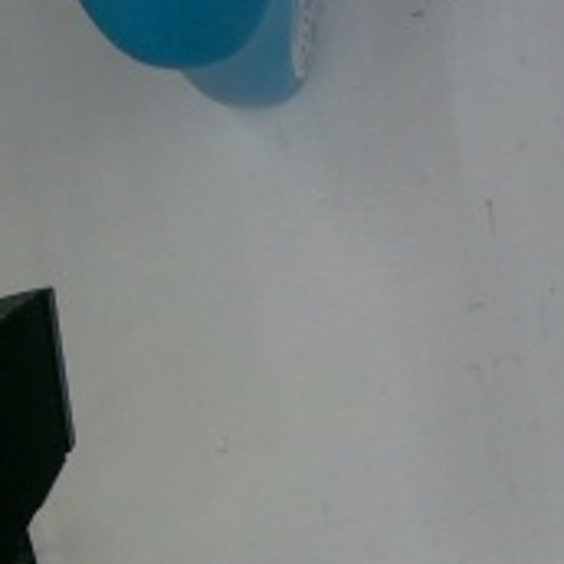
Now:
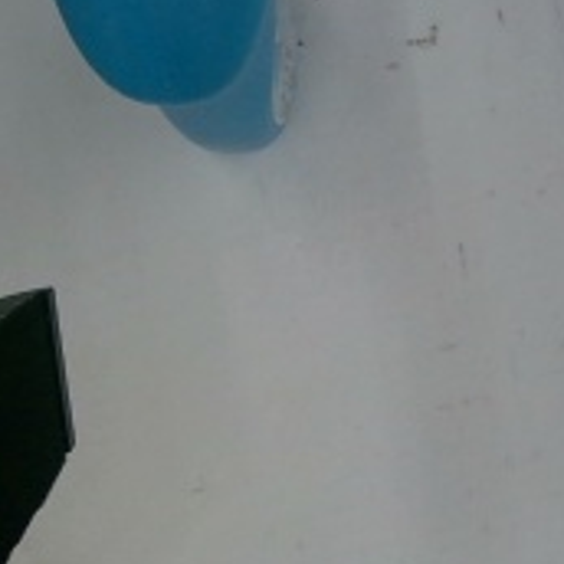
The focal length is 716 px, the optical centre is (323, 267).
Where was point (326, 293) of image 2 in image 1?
[350, 251]
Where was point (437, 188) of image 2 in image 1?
[464, 142]
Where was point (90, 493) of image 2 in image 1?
[115, 453]
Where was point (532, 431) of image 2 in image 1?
[563, 392]
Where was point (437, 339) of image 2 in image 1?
[465, 298]
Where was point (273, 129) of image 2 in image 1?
[294, 82]
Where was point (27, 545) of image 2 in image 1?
[54, 507]
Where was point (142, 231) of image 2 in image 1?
[163, 189]
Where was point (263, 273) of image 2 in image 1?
[286, 232]
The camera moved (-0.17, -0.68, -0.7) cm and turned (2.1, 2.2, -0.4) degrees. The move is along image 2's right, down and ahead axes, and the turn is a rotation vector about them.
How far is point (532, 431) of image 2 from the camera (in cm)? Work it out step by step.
In image 1: (563, 392)
Lens distortion: small
With the camera's turn undone = (563, 392) rotated by (-2.1, -2.2, 0.4) degrees = (533, 419)
Disparity in y = 419 − 431 = -12 px
Pixels from centre = 419 − 267 = 152 px
Depth = (focal length × move down − pixels from centre × move ahead) / disparity = (716 × (-0.68) − 152 × (-0.7)) / (-12) = (-486.88 − (-106.4)) / (-12) = -380.48 / (-12) = 31.7 cm
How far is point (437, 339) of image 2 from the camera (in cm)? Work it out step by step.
In image 1: (465, 298)
Lens distortion: small
With the camera's turn undone = (465, 298) rotated by (-2.1, -2.2, 0.4) degrees = (437, 325)
Disparity in y = 325 − 339 = -14 px
Pixels from centre = 325 − 267 = 58 px
Depth = (focal length × move down − pixels from centre × move ahead) / disparity = (716 × (-0.68) − 58 × (-0.7)) / (-14) = (-486.88 − (-40.6)) / (-14) = -446.28 / (-14) = 31.9 cm
